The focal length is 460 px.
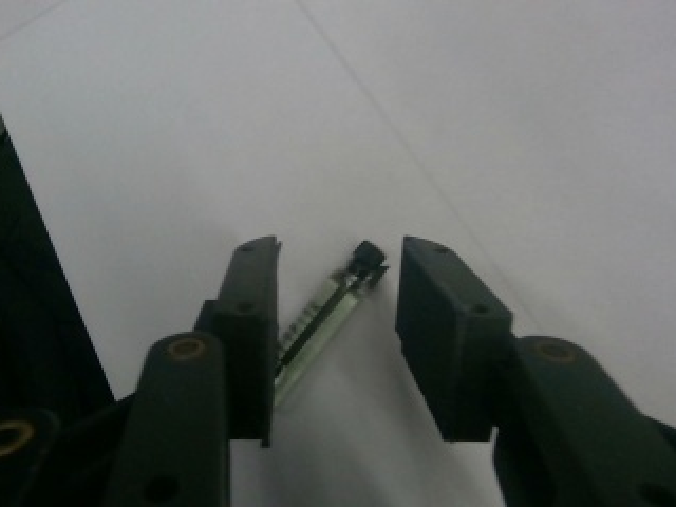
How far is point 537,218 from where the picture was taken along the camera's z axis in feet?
0.43

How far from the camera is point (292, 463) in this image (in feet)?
0.39

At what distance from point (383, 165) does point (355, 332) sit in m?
0.05

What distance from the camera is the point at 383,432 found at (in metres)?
0.12

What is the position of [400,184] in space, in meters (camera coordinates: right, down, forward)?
(0.018, -0.020, 0.136)

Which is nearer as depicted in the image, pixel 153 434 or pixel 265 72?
pixel 153 434

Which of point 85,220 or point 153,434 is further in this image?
point 85,220

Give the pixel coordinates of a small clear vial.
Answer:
[322,320]

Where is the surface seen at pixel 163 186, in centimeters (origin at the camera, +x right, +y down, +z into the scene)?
(-5.5, -2.1, 14.0)

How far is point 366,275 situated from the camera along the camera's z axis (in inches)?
4.81

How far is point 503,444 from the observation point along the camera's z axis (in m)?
0.07

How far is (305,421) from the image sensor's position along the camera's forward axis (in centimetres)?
12.2

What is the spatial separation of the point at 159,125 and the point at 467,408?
0.408 ft

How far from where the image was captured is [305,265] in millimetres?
132

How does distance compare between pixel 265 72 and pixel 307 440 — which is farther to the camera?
pixel 265 72

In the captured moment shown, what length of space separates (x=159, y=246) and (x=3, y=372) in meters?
0.10

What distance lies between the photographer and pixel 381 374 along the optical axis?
0.406 ft

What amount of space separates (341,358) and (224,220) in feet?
0.17
